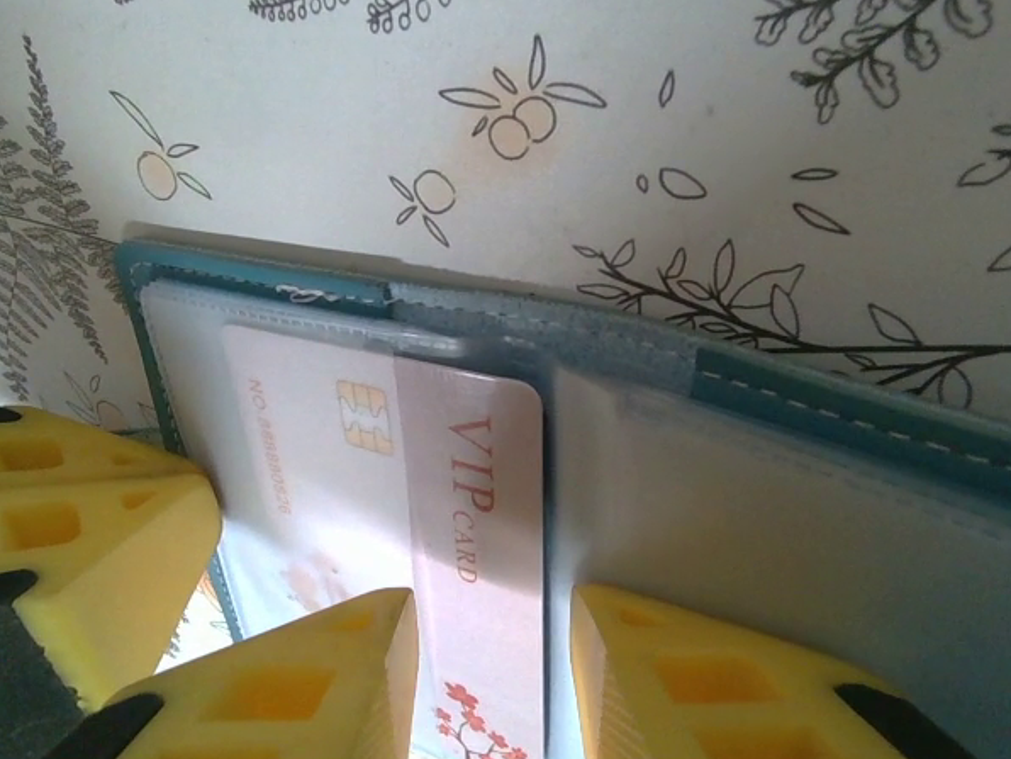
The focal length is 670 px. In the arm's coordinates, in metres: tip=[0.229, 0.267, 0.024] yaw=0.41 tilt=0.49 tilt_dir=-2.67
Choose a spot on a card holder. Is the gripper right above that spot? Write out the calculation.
Card holder: pixel (830, 515)
Where the gripper would land: (511, 590)
Offset right in the image ~ 0.038 m
Offset up in the image ~ 0.027 m
Image right, in the arm's axes = (cos(yaw), sin(yaw)) = (cos(0.41), sin(0.41)) = (0.917, 0.399)
Image up, in the arm's axes = (-sin(yaw), cos(yaw)) = (-0.399, 0.917)
Move = offset right * image right + offset up * image up = 0.038 * (0.917, 0.399) + 0.027 * (-0.399, 0.917) = (0.024, 0.040) m
Goal = tip + move = (0.229, 0.267) + (0.024, 0.040) = (0.253, 0.307) m
Distance to move = sqrt(0.024**2 + 0.040**2) = 0.047 m
Lined up (within 0.02 m)? 0.047 >= 0.02, so no
